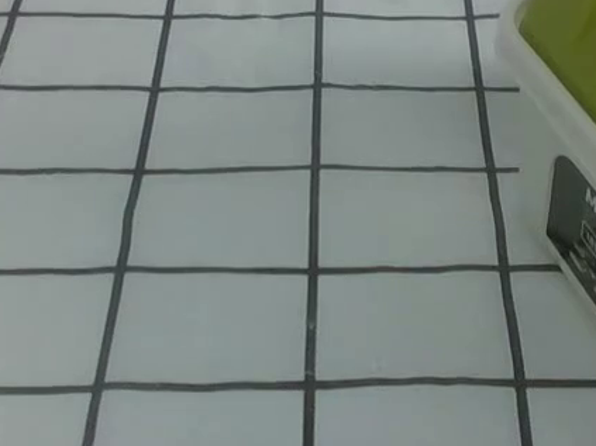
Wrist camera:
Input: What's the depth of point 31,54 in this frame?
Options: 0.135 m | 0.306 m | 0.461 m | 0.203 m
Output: 0.461 m
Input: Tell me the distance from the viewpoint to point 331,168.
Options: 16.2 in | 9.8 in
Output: 16.2 in
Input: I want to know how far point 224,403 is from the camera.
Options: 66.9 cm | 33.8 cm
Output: 33.8 cm
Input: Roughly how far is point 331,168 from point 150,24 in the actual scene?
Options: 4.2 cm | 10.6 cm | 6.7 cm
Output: 10.6 cm
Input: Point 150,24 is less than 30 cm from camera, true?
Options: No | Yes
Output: No
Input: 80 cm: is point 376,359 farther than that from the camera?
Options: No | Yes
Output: No
